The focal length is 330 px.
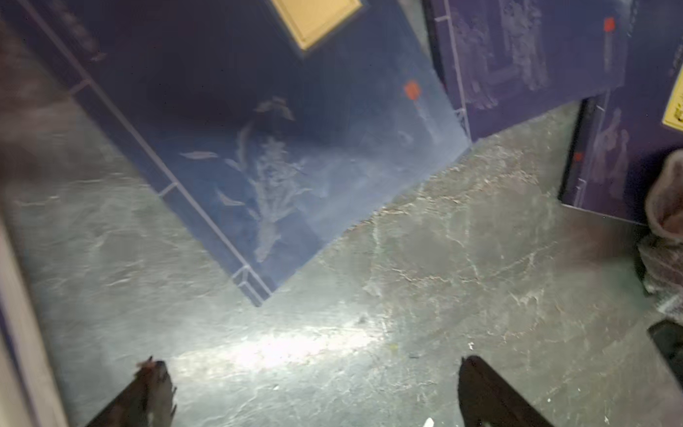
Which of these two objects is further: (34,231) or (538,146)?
(538,146)

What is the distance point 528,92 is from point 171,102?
211 millimetres

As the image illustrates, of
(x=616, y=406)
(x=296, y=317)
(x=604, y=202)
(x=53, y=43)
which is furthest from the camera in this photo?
(x=616, y=406)

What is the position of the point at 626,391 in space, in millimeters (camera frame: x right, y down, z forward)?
(276, 161, 359)

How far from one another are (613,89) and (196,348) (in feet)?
1.068

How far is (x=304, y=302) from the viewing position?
7.53 inches

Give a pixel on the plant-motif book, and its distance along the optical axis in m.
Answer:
[256, 110], 0.145 m

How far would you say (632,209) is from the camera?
0.959 ft

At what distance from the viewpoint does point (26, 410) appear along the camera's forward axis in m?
0.119

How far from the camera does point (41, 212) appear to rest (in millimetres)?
130

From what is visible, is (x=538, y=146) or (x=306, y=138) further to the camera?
(x=538, y=146)

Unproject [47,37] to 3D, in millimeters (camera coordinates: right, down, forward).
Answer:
(-113, -63, 113)

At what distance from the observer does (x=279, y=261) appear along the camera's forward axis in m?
0.168

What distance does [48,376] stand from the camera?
0.134 m

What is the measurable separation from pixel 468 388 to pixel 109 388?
6.33 inches

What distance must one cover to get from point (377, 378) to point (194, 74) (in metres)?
0.198

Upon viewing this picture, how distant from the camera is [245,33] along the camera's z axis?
0.134m

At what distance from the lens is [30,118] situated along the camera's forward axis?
0.123 metres
